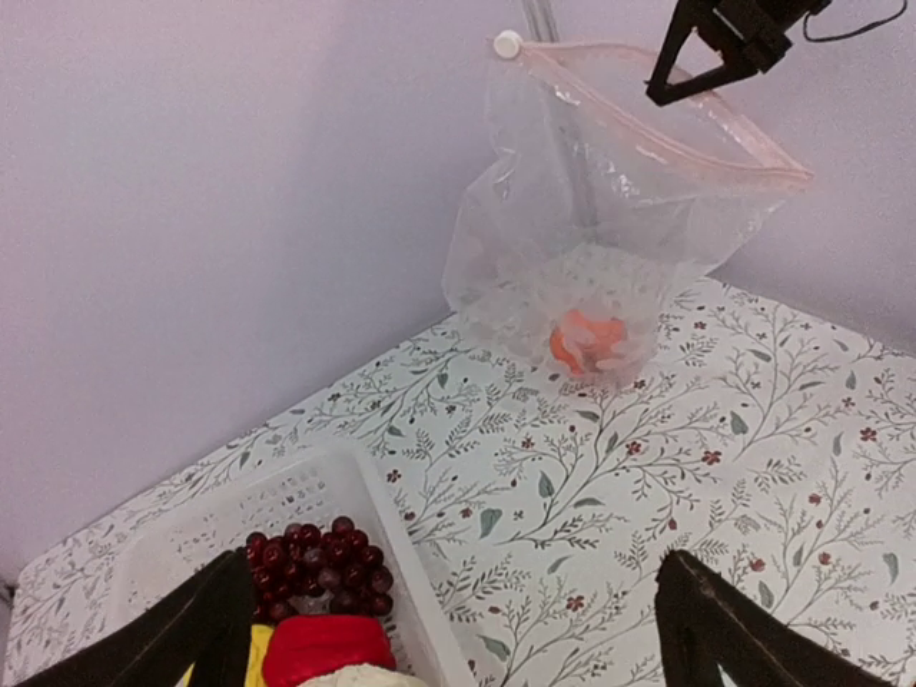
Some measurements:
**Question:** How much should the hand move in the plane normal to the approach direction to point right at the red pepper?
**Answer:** 9.8 centimetres left / 22.0 centimetres down.

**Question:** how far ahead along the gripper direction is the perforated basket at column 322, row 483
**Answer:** 24.5 centimetres.

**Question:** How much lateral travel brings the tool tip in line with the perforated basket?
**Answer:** 11.5 centimetres left.

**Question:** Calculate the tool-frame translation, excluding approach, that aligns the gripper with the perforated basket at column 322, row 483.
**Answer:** 11.5 centimetres left / 20.0 centimetres down.

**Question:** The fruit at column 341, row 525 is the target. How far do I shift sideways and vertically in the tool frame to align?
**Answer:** 9.7 centimetres left / 22.6 centimetres down.

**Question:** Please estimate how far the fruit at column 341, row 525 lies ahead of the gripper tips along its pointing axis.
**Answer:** 21.9 centimetres.

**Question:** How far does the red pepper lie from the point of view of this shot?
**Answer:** 27.5 centimetres.

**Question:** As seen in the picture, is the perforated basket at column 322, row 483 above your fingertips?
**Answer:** Yes.

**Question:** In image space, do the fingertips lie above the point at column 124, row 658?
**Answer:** Yes.

